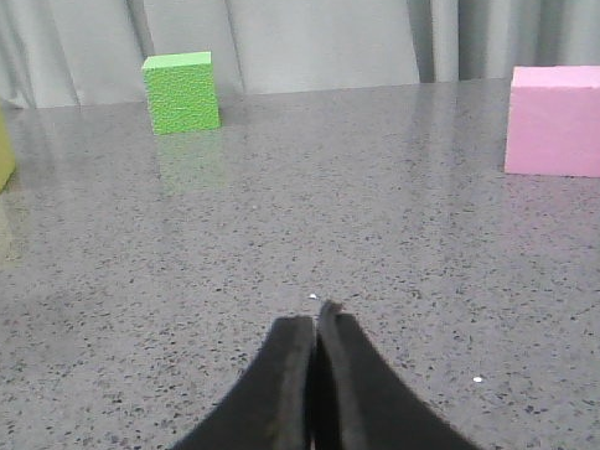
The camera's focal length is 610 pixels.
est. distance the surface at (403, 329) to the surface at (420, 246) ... 77 mm
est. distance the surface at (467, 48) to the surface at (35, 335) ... 568 mm
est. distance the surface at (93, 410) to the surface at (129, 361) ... 28 mm
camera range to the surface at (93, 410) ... 231 mm
